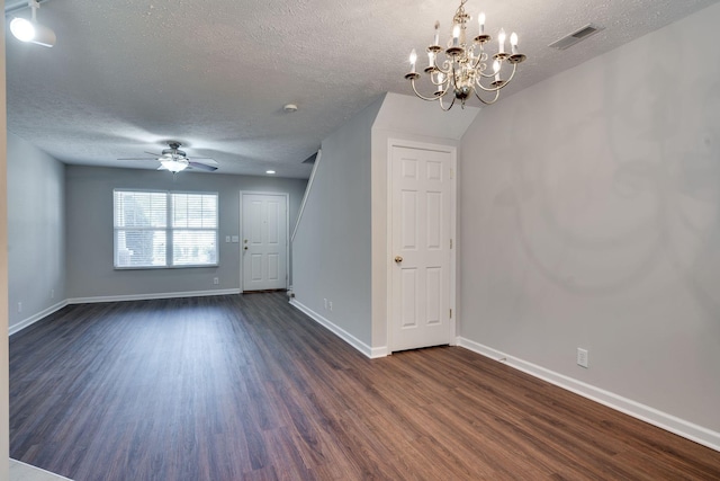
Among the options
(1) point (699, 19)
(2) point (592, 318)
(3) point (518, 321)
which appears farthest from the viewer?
(3) point (518, 321)

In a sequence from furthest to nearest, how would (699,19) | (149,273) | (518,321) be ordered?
(149,273)
(518,321)
(699,19)

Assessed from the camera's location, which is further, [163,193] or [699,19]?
[163,193]

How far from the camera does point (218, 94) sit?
3277 millimetres

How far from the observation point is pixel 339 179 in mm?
4395

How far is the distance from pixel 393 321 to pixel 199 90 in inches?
111

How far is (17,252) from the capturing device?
15.1 ft

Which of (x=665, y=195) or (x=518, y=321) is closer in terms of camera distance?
(x=665, y=195)

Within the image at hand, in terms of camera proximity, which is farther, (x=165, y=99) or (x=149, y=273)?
(x=149, y=273)

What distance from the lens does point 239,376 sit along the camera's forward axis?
3.14m

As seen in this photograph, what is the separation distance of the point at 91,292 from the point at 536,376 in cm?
728

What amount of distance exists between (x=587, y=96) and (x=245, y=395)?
3449mm

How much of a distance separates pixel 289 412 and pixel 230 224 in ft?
18.7

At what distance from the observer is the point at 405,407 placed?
2.57m

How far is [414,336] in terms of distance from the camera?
3803mm

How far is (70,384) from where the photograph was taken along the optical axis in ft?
9.70

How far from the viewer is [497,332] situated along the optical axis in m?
3.52

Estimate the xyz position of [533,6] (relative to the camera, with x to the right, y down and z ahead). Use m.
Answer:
(0.98, -1.32, 2.03)

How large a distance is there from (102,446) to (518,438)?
2.43m

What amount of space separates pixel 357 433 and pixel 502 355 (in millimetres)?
1842

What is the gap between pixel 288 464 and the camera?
6.34ft

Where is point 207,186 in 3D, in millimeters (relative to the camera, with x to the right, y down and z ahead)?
(-3087, -1094, 7316)

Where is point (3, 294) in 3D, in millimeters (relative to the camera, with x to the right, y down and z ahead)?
(-1328, 201, 1348)
